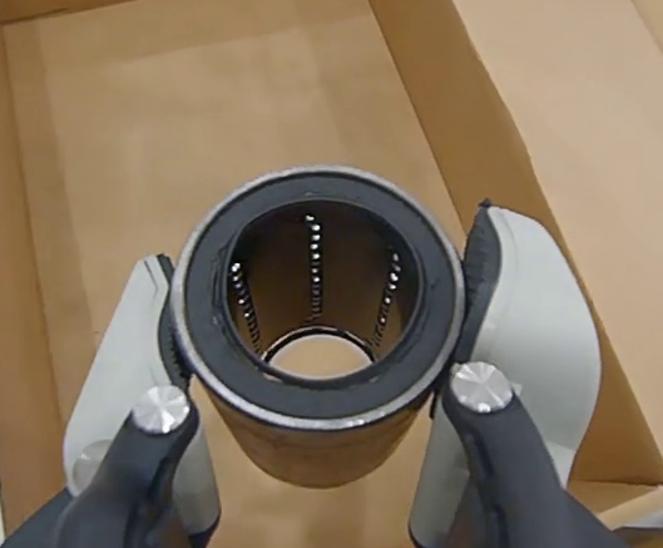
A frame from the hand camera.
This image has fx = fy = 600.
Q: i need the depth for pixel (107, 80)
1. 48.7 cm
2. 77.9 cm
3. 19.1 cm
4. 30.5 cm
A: 4.
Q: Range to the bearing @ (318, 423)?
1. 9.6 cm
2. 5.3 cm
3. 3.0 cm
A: 1.
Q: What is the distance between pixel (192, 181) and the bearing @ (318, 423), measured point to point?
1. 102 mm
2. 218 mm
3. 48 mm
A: 2.
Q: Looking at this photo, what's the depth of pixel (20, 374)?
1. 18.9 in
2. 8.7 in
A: 2.
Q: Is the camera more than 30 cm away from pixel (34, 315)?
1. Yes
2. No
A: 2.
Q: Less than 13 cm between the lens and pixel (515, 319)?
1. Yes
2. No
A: 1.
